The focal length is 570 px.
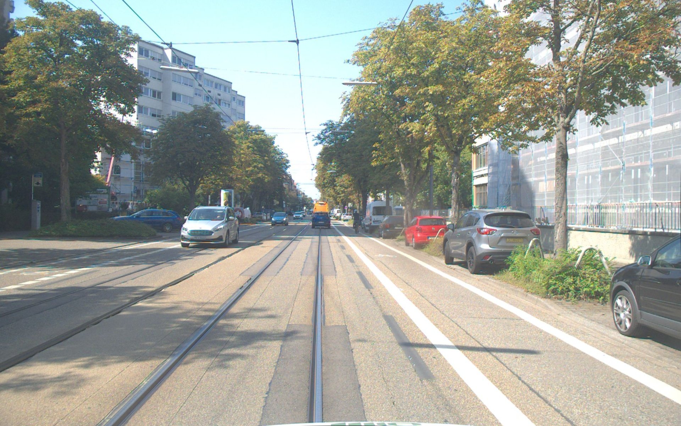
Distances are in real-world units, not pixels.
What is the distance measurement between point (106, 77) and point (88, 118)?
3.15 meters

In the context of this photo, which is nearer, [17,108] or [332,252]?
[332,252]

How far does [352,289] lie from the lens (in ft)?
36.8

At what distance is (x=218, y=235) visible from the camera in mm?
23354

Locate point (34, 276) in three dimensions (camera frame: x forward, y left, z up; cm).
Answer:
(1294, 705, -144)

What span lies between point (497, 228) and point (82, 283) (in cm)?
981

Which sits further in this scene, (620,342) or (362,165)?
(362,165)

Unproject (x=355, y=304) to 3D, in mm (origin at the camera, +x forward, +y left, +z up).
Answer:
(9298, -146, -1465)

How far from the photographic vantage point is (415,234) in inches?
1014

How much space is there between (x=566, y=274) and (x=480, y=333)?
383cm

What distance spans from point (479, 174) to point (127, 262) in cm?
5338

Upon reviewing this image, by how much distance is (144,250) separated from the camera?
21612mm

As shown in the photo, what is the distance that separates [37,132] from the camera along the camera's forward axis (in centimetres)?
2681

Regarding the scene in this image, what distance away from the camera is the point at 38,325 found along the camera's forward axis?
738 cm

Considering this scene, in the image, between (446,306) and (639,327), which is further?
(446,306)

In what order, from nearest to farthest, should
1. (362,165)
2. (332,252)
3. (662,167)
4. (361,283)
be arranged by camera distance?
(361,283) < (332,252) < (662,167) < (362,165)

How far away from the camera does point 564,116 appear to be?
13305 millimetres

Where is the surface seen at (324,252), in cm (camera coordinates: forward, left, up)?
(2051, 77, -148)

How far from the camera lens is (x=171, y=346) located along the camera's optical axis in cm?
639

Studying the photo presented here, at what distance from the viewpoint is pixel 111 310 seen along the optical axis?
865 centimetres

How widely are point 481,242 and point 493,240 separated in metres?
0.33

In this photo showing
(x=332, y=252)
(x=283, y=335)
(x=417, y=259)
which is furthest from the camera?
(x=332, y=252)

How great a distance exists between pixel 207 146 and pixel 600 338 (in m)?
47.8
